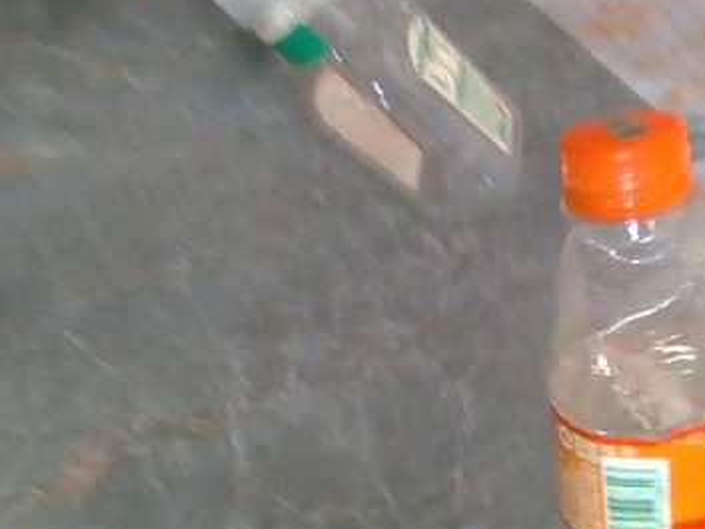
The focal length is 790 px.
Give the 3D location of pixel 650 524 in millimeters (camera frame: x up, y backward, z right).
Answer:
(-67, -197, 77)

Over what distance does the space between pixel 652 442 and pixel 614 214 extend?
5.7cm

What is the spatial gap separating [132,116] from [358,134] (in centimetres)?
12.5

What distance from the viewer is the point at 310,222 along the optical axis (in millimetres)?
349

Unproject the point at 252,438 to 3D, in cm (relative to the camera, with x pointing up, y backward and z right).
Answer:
(-6.6, -30.0, -3.7)

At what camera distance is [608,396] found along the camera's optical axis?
18.8 cm

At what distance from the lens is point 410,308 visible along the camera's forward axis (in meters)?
0.386

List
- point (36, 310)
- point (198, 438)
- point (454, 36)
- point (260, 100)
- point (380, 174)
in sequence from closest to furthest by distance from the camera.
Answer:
point (36, 310) → point (198, 438) → point (260, 100) → point (380, 174) → point (454, 36)

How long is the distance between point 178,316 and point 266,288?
45 millimetres

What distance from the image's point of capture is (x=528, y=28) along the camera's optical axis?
0.557 meters

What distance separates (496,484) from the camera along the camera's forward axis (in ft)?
1.330

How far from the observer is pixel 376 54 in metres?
0.330

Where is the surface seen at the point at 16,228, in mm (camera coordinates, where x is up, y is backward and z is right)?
(11, -253, -105)

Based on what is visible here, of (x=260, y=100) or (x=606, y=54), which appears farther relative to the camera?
(x=606, y=54)

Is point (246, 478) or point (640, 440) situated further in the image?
point (246, 478)

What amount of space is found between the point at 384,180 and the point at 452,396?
0.114 m

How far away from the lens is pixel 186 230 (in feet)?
0.985

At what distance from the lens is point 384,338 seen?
1.205 ft

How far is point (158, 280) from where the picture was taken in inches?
11.27

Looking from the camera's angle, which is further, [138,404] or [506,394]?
[506,394]

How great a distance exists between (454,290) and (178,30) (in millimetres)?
190

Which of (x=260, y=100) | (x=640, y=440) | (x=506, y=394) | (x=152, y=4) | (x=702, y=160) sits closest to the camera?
(x=640, y=440)
